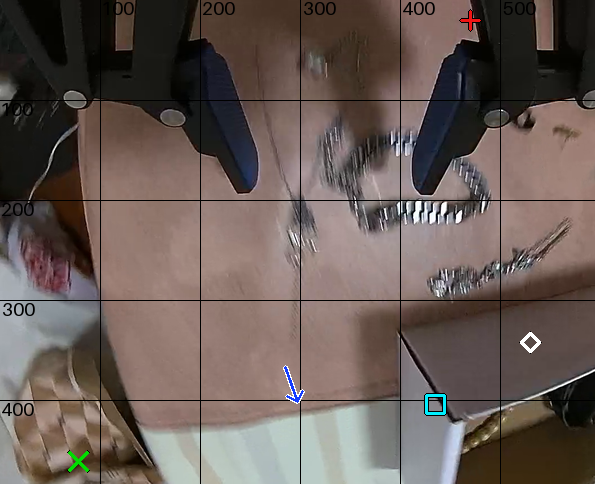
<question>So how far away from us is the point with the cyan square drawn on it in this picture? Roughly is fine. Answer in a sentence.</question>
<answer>From the viewpoint of this photo, the point with the cyan square drawn on it is 114 mm away.</answer>
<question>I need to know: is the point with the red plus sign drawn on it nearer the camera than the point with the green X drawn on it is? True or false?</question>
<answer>true</answer>
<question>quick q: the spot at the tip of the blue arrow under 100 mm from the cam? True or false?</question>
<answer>false</answer>
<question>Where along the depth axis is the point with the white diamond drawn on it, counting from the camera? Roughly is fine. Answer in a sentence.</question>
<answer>The point with the white diamond drawn on it has a depth from the camera of 131 mm.</answer>
